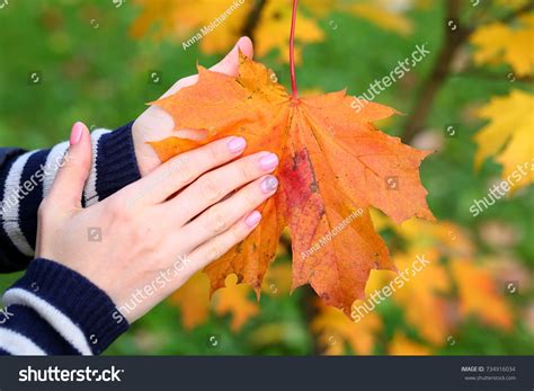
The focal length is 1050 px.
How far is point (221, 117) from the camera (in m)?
0.699
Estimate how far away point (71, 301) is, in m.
0.701
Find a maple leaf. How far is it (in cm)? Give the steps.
Pixel: (306, 177)
Opposite edges: (198, 69), (392, 265)
Size in the image = √((392 − 198)² + (265 − 69)²) = 276 px
Real size ≈ 18.5 cm
Depth = focal length × real size ÷ size in the image = 1050 × 18.5 ÷ 276 = 70.4 cm
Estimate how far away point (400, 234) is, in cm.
106.4
